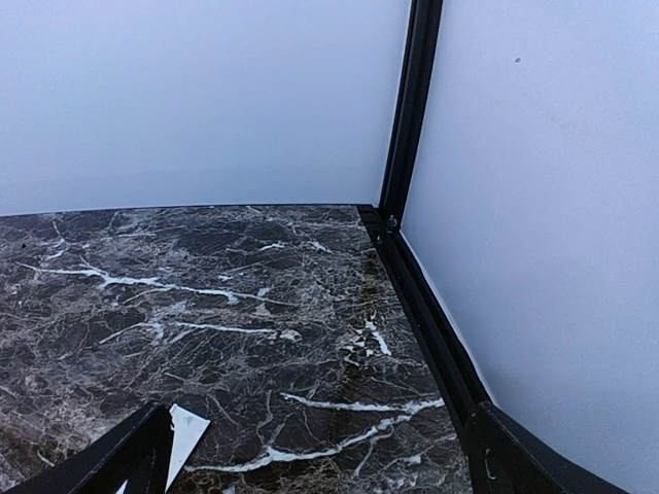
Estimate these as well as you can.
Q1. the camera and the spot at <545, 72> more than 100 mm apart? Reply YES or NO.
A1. YES

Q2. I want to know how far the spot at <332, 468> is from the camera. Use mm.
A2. 188

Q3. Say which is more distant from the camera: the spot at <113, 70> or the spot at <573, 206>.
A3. spot at <113, 70>

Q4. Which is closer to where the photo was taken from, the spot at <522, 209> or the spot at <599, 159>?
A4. spot at <599, 159>

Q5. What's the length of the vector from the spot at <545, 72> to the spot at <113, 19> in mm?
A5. 456

